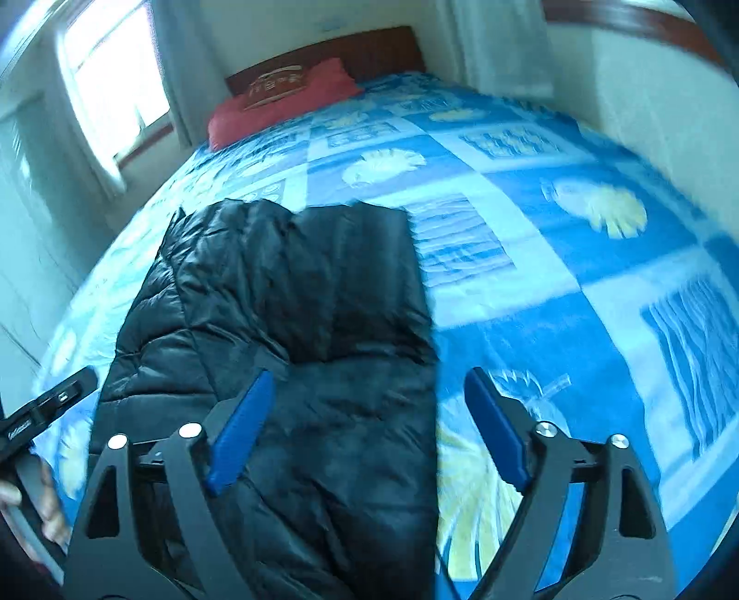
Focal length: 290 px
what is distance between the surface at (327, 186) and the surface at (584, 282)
37.7cm
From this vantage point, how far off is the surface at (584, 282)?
19.3cm
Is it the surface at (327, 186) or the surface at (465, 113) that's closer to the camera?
the surface at (327, 186)
